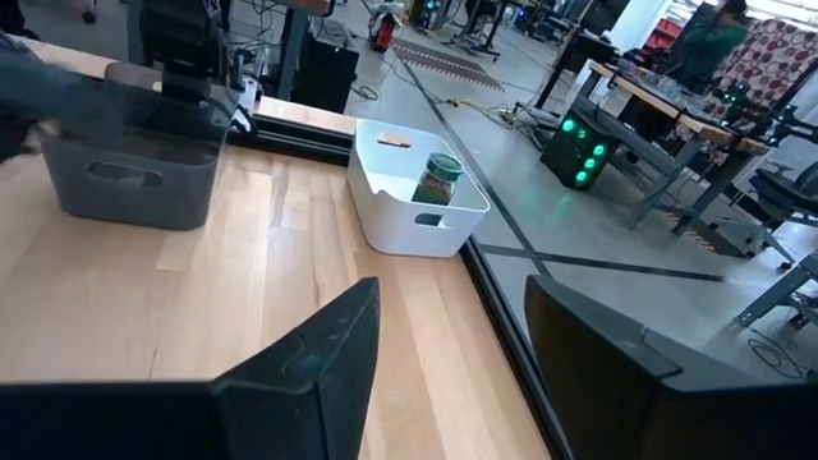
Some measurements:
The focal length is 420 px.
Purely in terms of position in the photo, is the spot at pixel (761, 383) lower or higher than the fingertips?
lower
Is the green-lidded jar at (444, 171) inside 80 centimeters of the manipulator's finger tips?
yes
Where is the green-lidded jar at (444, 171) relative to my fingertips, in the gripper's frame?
right 2.9 centimeters, down 4.5 centimeters, forward 36.6 centimeters
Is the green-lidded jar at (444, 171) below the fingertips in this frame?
no
